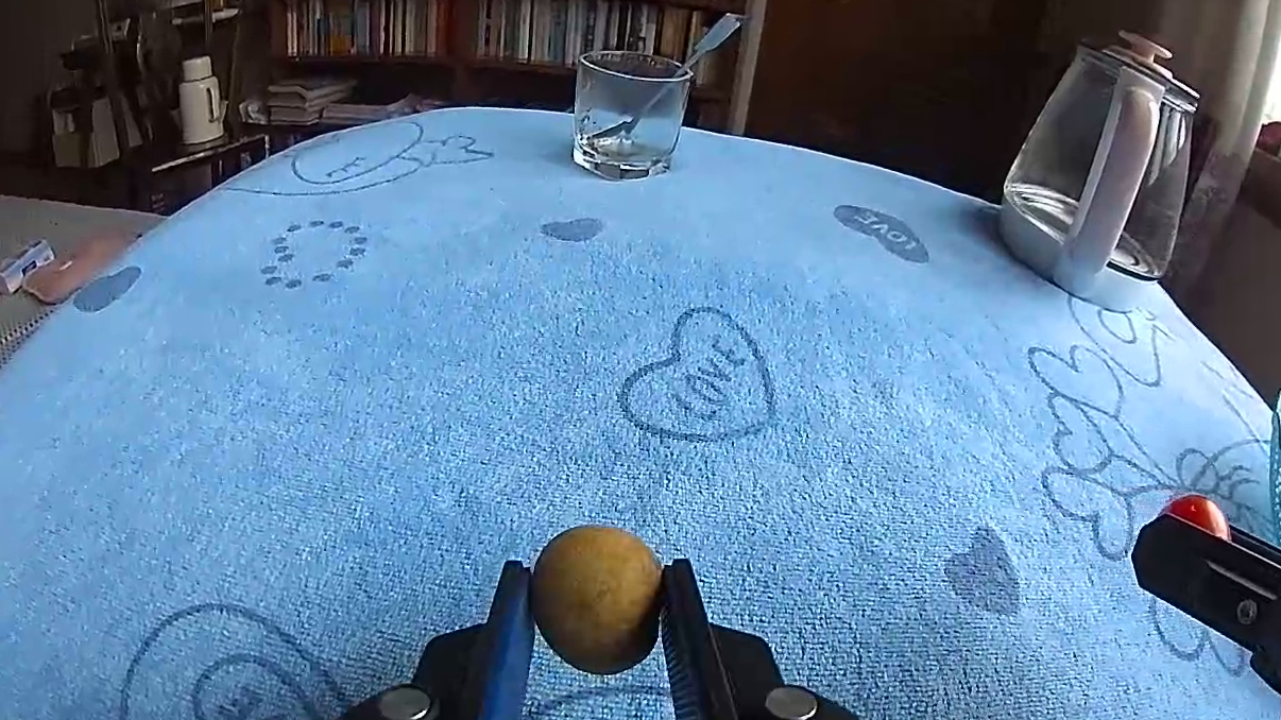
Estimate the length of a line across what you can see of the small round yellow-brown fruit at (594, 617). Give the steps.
Physical size ≈ 2.7 cm
Edges: (590, 674), (602, 526)
Apparent size = √((602 − 590)² + (674 − 526)²) = 148 px
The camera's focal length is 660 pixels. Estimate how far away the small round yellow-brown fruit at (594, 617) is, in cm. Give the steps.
Distance from the camera = focal length × physical size ÷ apparent size = 660 × 2.7 ÷ 148 = 12.0 cm
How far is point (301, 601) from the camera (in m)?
0.154
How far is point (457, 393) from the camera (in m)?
0.226
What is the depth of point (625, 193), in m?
0.384
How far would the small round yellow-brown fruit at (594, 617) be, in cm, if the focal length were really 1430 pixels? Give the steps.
Distance from the camera = focal length × physical size ÷ apparent size = 1430 × 2.7 ÷ 148 = 26.1 cm
